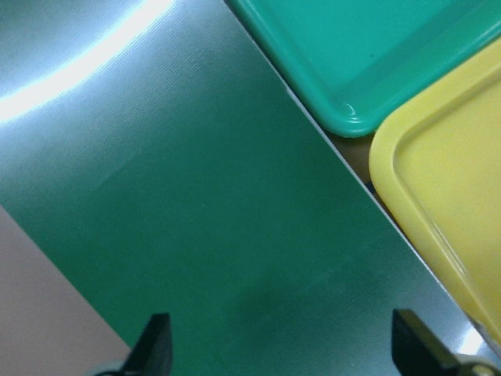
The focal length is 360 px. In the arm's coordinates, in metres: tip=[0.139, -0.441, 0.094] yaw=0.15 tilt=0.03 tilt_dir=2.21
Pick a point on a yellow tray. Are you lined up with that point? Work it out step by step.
Yellow tray: pixel (435, 157)
Going straight down, the gripper lands at: (275, 294)
Offset right in the image: about 0.110 m
Offset up in the image: about 0.068 m
Image right, in the arm's axes = (cos(yaw), sin(yaw)) = (cos(0.15), sin(0.15)) = (0.989, 0.149)
Image up, in the arm's axes = (-sin(yaw), cos(yaw)) = (-0.149, 0.989)
Move = offset right * image right + offset up * image up = 0.110 * (0.989, 0.149) + 0.068 * (-0.149, 0.989) = (0.099, 0.084) m
New position = tip + move = (0.139, -0.441) + (0.099, 0.084) = (0.238, -0.357) m
Length of the move = sqrt(0.099^2 + 0.084^2) = 0.130 m
Lined up (within 0.02 m)? 0.130 >= 0.02, so no
